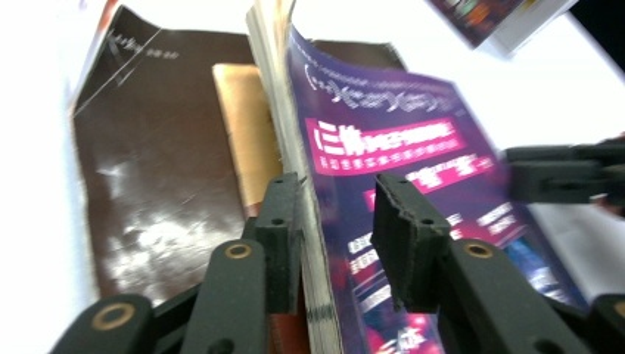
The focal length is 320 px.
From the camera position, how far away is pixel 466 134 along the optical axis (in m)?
0.216

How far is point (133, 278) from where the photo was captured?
0.106 m

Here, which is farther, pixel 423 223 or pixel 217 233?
pixel 217 233

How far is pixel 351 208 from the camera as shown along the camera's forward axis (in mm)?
129

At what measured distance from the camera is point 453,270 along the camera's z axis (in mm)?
65

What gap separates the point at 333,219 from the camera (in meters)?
0.109

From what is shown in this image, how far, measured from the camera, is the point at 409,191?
0.297 ft

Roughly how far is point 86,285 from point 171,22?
0.460 ft

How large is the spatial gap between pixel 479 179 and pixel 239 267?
180 mm

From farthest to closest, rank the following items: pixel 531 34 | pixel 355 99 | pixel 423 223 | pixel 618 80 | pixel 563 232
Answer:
pixel 618 80 > pixel 531 34 > pixel 563 232 > pixel 355 99 > pixel 423 223

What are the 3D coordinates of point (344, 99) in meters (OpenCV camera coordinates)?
(0.017, -0.042, 0.174)

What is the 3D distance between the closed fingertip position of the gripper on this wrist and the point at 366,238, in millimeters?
21

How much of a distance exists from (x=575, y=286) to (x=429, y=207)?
0.171 meters

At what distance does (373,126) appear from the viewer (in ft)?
0.583

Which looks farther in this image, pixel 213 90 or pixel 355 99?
pixel 355 99

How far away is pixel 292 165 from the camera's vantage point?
113 mm

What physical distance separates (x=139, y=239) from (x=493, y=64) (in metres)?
0.350

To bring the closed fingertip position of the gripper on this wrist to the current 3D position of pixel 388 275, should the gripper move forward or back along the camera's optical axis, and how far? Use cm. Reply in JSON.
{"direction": "back", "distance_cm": 2.7}

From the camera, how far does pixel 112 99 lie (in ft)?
0.425

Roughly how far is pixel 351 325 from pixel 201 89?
4.95 inches

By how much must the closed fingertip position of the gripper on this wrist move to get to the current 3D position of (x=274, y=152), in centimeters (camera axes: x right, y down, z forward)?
(-2.8, -1.9, 4.2)

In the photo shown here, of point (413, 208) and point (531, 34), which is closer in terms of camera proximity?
point (413, 208)

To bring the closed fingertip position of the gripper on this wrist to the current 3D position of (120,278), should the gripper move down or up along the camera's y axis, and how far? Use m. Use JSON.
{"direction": "down", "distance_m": 0.026}

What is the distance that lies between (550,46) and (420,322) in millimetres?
482

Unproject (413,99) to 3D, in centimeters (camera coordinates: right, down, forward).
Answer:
(6.6, -5.1, 20.8)

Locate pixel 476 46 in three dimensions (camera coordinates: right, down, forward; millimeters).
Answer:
(164, -131, 317)

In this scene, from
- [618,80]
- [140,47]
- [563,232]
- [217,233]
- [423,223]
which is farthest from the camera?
[618,80]
